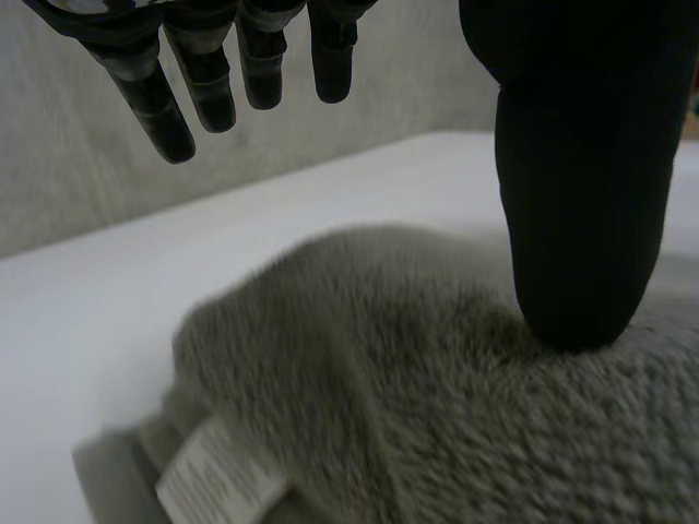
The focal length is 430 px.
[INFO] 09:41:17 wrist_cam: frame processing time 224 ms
Input: Estimate the true distance between the rough grey wall located at (86, 186) and the white table located at (131, 295). Use cm. Just the number.
Output: 25
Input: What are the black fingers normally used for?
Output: Gripping and holding things
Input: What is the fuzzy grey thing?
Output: A towel
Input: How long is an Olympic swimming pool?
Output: An Olympic swimming pool is 50 metres long.
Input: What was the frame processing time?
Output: The frame processing time was 224 ms.
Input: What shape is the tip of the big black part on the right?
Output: Its tip is rounded.
